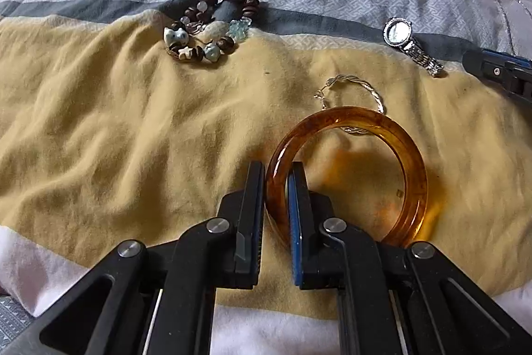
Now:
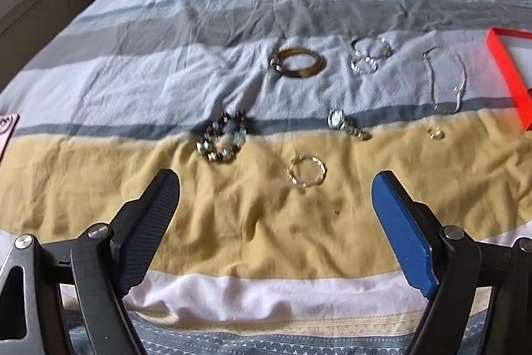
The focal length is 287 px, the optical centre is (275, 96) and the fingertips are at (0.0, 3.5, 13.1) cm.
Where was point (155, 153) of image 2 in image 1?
[96, 39]
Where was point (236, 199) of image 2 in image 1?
[215, 139]
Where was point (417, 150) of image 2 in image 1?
[508, 112]
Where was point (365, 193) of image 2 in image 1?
[447, 164]
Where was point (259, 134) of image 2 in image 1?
[272, 31]
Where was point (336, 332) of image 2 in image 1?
out of view
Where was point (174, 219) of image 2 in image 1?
[95, 158]
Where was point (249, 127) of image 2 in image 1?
[257, 17]
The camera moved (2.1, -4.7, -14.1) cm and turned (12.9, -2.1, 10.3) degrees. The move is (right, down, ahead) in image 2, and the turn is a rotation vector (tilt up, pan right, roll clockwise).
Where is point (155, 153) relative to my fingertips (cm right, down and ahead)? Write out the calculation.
Match in image 1: (96, 39)
Lens distortion: too large to triangulate
Estimated depth ≈ 32.6 cm
Right of the camera ≈ -14.6 cm
Down from the camera ≈ 7.0 cm
From the fingertips = (right, down, depth) - fingertips = (-14.6, 7.0, 32.6) - (0.0, 3.5, 13.1) = (-14.6, 3.5, 19.5) cm
Between the fingers? no
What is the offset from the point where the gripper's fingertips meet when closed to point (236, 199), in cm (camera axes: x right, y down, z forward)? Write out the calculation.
Match in image 1: (215, 139)
Lens distortion: too large to triangulate
Estimated depth ≈ 27.3 cm
Right of the camera ≈ -3.9 cm
Down from the camera ≈ 10.4 cm
From the fingertips = (right, down, depth) - fingertips = (-3.9, 10.4, 27.3) - (0.0, 3.5, 13.1) = (-3.9, 6.9, 14.2) cm
Between the fingers? no
